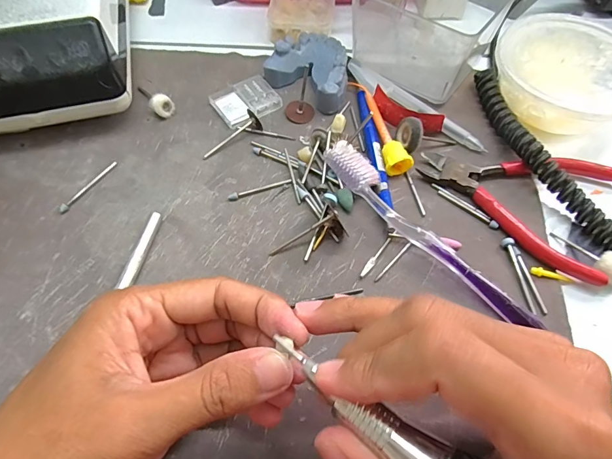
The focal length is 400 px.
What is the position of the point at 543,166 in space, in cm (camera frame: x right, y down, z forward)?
(15.0, -4.0, 24.6)

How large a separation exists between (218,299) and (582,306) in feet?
0.674

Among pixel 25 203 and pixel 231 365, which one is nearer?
pixel 231 365

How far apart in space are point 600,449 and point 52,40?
12.49 inches

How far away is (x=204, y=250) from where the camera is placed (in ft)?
0.794

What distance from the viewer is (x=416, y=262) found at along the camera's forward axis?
0.236 m

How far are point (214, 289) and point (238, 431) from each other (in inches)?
3.00

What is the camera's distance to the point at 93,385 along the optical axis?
14.0cm

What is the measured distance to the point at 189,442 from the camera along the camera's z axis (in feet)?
0.624

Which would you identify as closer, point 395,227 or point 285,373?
point 285,373

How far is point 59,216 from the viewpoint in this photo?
254mm

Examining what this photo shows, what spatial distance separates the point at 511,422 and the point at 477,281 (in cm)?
12.5

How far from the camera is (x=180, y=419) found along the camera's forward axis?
0.134m

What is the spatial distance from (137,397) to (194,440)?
0.070 m

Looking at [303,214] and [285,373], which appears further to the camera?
[303,214]

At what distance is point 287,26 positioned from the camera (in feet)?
1.096

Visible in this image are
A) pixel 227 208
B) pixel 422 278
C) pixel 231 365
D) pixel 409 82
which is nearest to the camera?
pixel 231 365

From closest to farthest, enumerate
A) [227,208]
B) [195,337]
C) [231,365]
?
[231,365], [195,337], [227,208]

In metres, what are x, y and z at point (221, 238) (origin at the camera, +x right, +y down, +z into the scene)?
(-0.052, 0.005, 0.247)

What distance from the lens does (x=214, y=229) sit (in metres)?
0.250

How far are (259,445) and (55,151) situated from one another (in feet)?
0.774

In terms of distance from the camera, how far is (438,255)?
22.8 cm

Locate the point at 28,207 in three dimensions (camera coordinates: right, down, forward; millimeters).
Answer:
(-175, -14, 259)
